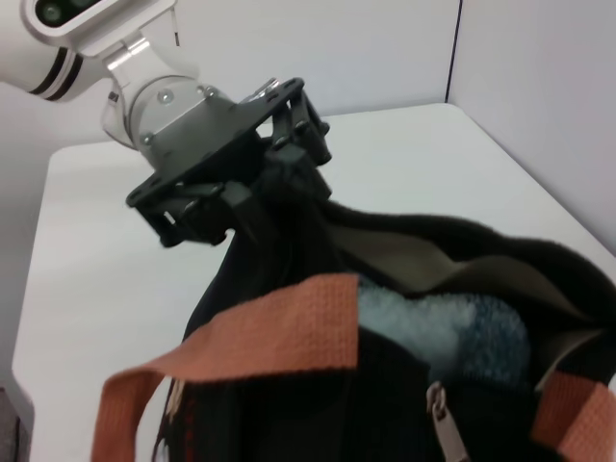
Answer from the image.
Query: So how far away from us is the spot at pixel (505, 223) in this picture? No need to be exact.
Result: approximately 66 centimetres
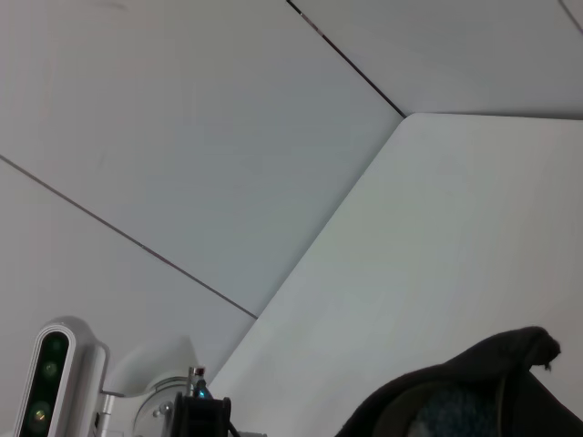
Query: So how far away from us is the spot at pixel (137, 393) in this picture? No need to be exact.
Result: approximately 35 centimetres
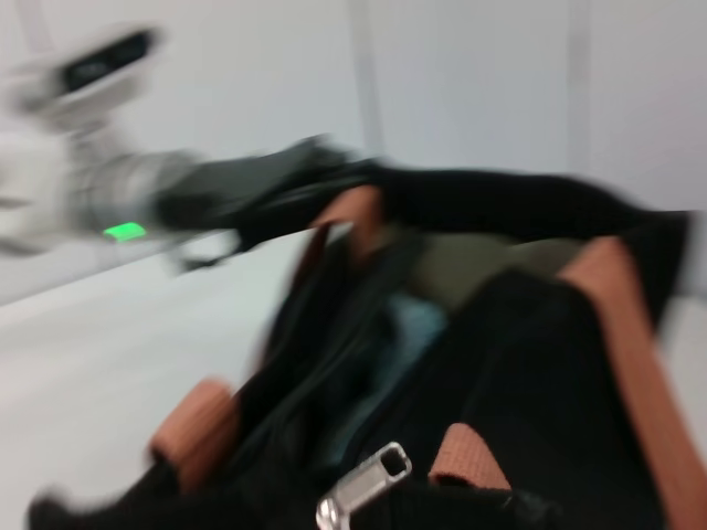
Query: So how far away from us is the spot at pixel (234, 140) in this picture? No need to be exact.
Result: approximately 90 centimetres
